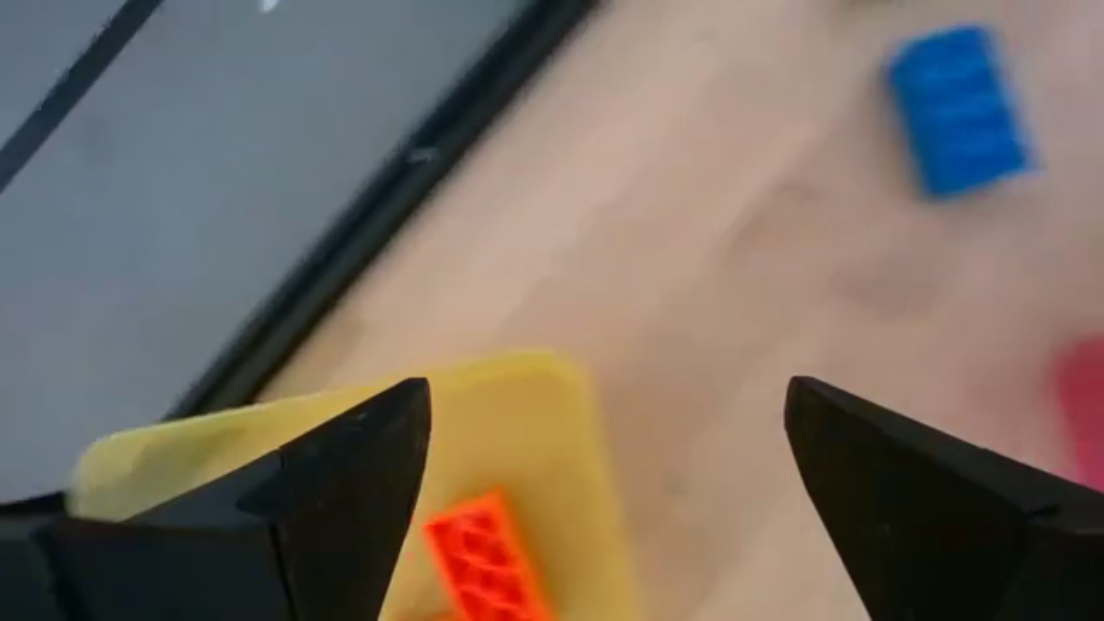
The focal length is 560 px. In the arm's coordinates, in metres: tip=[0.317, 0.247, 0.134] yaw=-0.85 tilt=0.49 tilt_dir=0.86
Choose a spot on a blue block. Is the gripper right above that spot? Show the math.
Blue block: at (949, 87)
Going straight down, the gripper lands at: (603, 401)
Offset right in the picture ≈ 0.135 m
Offset up in the picture ≈ 0.120 m
Picture right, in the arm's axes = (cos(yaw), sin(yaw)) = (cos(-0.85), sin(-0.85)) = (0.660, -0.751)
Picture up, in the arm's axes = (-sin(yaw), cos(yaw)) = (0.751, 0.660)
Move = offset right × picture right + offset up × picture up = 0.135 × (0.660, -0.751) + 0.120 × (0.751, 0.660) = (0.179, -0.022) m
Target = tip + move = (0.317, 0.247) + (0.179, -0.022) = (0.496, 0.225) m
Distance to move = √(0.179² + (-0.022)²) = 0.180 m
Lined up (within 0.02 m)? 0.180 ≥ 0.02, so no
